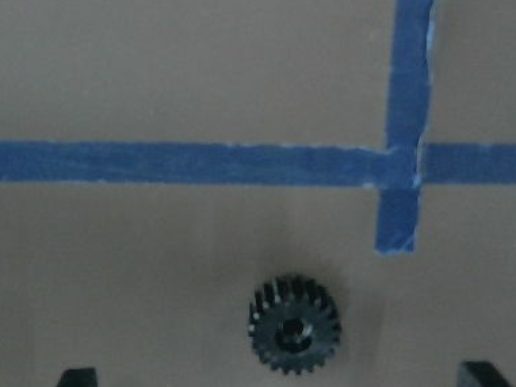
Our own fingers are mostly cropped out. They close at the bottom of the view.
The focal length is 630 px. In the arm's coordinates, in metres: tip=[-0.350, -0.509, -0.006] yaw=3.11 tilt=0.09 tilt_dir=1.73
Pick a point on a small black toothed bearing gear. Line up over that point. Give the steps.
Small black toothed bearing gear: at (294, 328)
Where the gripper would land: (272, 380)
Error right in the image ≈ 0.004 m
Error up in the image ≈ 0.017 m
Image right, in the arm's axes = (cos(yaw), sin(yaw)) = (cos(3.11), sin(3.11)) = (-1.000, 0.032)
Image up, in the arm's axes = (-sin(yaw), cos(yaw)) = (-0.032, -1.000)
Move = error right · image right + error up · image up = 0.004 · (-1.000, 0.032) + 0.017 · (-0.032, -1.000) = (-0.005, -0.017) m
Goal = tip + move = (-0.350, -0.509) + (-0.005, -0.017) = (-0.355, -0.526) m
Length of the move = √((-0.005)² + (-0.017)²) = 0.018 m
Lined up before the move (within 0.02 m)? 0.018 < 0.02, so yes
